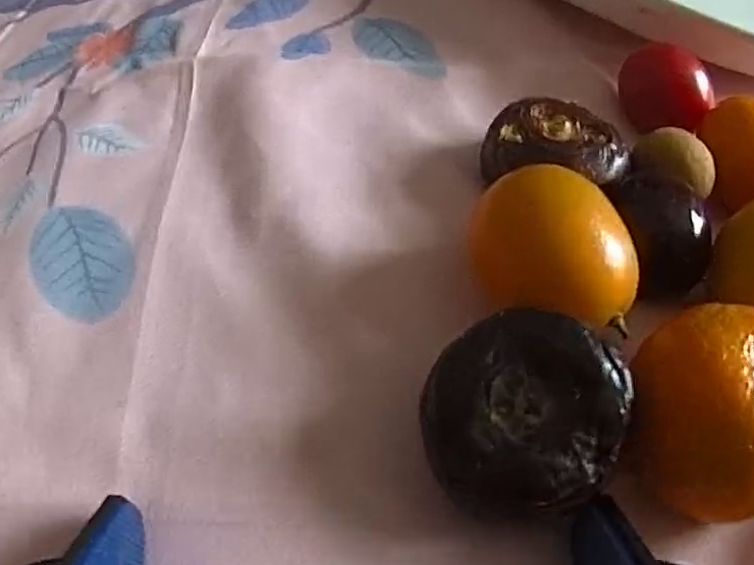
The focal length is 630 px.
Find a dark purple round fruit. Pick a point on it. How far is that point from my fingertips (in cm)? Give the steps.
Where the fingertips would meet: pixel (354, 498), depth ≈ 13.1 cm
Dark purple round fruit: pixel (522, 411), depth ≈ 10.7 cm
Forward = object depth - fingertip depth = 10.7 - 13.1 = -2.4 cm
Right of the fingertips ≈ 3.0 cm
Down from the fingertips ≈ -2.1 cm
Total distance = sqrt(forward^2 + right^2 + down^2) = sqrt((-2.4)^2 + 3.0^2 + (-2.1)^2) = 4.4 cm
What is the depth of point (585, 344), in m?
0.108
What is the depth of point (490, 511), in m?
0.109
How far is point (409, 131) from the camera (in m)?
0.176
